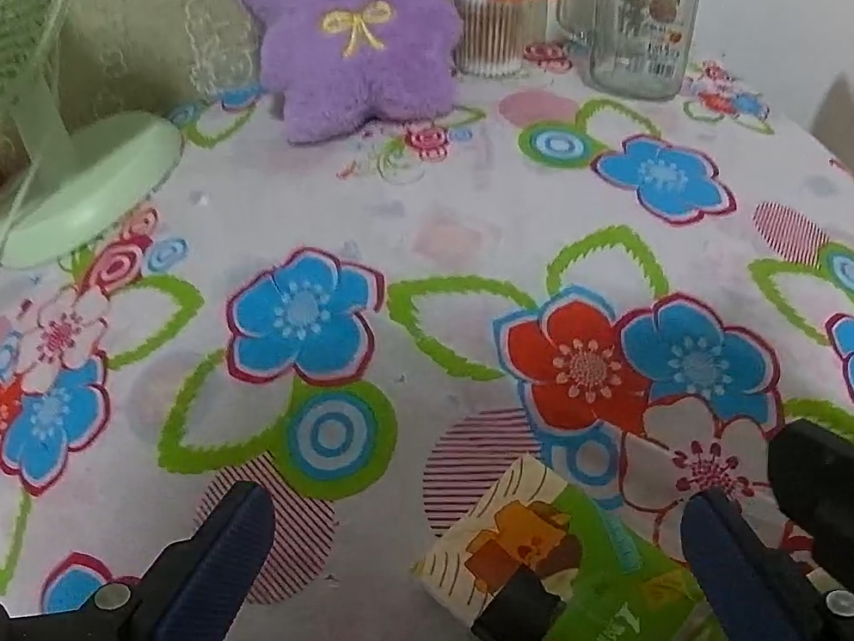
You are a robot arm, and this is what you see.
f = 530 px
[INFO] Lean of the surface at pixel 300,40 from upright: 30°
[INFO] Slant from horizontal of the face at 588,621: 4°
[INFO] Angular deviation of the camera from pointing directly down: 41°
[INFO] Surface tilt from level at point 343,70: 74°
